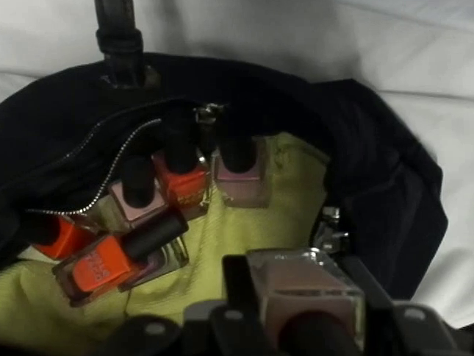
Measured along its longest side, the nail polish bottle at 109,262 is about 3.0 in.
